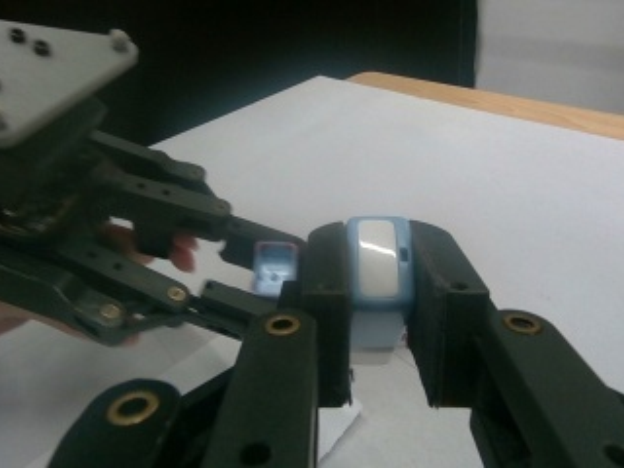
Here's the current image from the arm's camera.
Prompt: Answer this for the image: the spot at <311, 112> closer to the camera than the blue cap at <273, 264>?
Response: no

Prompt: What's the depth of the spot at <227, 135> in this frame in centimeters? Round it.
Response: 51

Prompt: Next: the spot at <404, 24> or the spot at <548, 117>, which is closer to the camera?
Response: spot at <548, 117>

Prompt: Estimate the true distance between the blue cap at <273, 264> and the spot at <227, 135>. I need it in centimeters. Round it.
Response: 37

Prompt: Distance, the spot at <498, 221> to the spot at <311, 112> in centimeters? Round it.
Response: 30

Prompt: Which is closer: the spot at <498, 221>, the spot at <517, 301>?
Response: spot at <517, 301>

